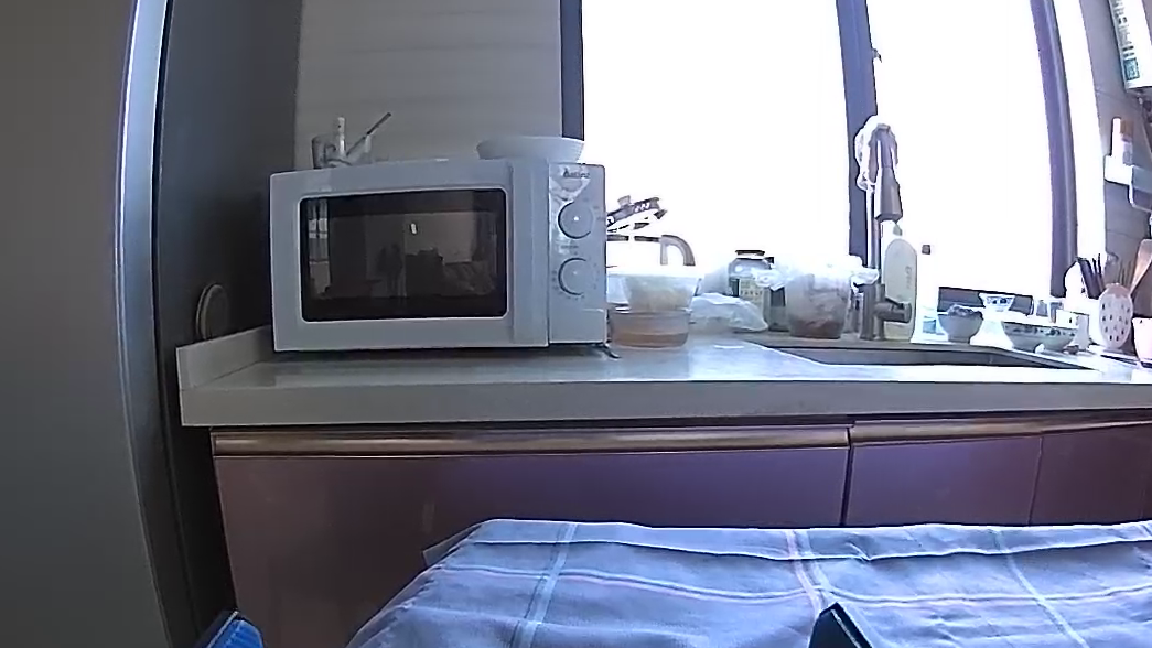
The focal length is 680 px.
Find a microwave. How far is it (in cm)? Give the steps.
Location: (390, 254)
Endpoints: (270, 257), (604, 250)
Size in pixels = √((604 - 270)² + (257 - 250)²) = 334 px
True size ≈ 44.8 cm
Depth = focal length × true size / size in pixels = 680 × 44.8 / 334 = 91.2 cm
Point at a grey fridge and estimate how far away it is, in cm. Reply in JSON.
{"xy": [22, 104], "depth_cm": 50.1}
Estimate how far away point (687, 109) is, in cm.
130.6
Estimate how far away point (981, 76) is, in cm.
132.7
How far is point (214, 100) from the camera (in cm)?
74.4
